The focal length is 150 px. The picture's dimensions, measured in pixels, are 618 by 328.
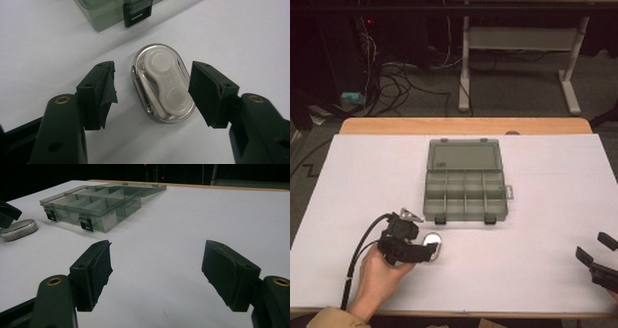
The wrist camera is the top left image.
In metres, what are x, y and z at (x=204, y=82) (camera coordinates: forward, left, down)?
(0.083, -0.033, 0.000)

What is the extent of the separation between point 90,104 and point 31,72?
81mm

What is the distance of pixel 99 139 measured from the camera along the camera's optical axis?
11.2 cm

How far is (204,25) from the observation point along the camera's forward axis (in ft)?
0.502

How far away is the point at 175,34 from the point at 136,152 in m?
0.112

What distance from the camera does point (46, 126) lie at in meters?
0.053

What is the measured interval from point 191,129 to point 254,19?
0.144 metres

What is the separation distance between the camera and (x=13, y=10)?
12.7 cm

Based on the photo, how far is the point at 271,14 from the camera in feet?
0.561

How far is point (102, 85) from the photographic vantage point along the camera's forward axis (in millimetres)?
80

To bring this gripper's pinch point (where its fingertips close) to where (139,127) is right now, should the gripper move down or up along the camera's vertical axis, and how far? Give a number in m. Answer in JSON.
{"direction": "down", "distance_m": 0.041}

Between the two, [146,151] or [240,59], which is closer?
[146,151]

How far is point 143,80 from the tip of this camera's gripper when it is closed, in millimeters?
7

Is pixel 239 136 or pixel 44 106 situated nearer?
pixel 239 136

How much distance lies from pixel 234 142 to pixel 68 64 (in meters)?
0.125

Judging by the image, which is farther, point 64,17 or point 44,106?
point 64,17

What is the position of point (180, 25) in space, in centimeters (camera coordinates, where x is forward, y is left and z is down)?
(14.8, -3.6, -5.7)

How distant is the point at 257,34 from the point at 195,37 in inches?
2.92

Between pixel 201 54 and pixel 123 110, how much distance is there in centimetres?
9.1

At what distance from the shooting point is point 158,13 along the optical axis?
0.148 m

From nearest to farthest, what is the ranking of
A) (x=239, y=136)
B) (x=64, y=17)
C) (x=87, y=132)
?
(x=239, y=136)
(x=87, y=132)
(x=64, y=17)

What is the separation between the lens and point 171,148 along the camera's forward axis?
4.66 inches

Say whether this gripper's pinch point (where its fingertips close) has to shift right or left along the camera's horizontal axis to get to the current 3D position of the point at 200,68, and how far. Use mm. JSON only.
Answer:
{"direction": "right", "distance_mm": 28}

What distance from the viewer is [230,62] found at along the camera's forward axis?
0.147 metres

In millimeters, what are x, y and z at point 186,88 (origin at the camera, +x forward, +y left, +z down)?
(116, -32, 5)

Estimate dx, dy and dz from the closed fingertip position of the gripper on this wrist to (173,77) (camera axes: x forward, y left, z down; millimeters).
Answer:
(8, -18, 1)

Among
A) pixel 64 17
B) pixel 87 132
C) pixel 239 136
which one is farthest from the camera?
pixel 64 17
